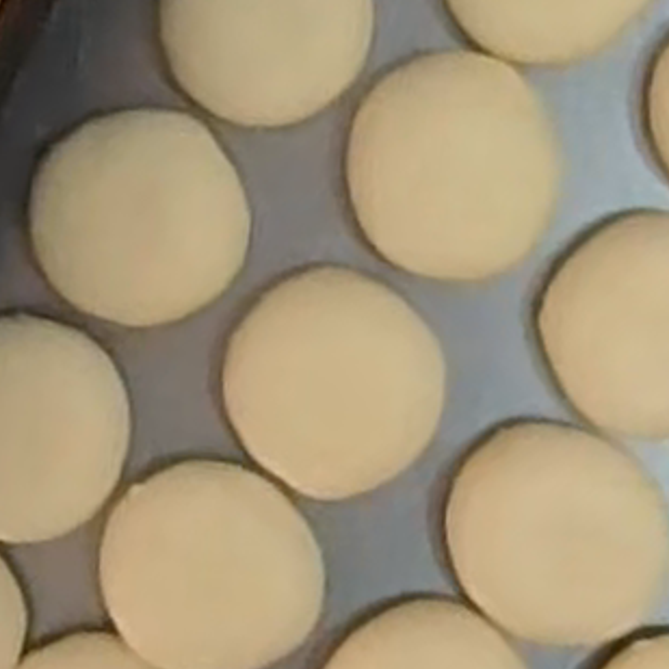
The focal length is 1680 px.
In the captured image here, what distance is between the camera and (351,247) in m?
0.524

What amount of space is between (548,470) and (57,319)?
0.161 meters

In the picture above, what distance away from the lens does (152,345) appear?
532mm

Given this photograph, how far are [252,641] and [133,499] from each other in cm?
5.8

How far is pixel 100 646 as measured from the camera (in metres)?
0.538

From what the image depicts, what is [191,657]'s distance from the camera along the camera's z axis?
53.7cm

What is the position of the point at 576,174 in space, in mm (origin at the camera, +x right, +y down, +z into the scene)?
(75, -50, 521)

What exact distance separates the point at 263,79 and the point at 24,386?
123 millimetres

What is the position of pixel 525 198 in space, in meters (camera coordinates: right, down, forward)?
(0.059, -0.042, 0.520)

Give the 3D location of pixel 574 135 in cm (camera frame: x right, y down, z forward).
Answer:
(7.4, -6.2, 52.0)

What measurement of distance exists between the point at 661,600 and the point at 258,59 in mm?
207

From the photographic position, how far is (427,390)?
0.525m

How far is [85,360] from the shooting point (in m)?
0.536

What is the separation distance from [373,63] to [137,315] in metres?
0.106

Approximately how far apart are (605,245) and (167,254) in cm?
13.3

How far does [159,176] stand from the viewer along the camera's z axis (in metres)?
0.513

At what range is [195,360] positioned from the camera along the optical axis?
0.528 metres

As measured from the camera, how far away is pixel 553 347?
20.51 inches
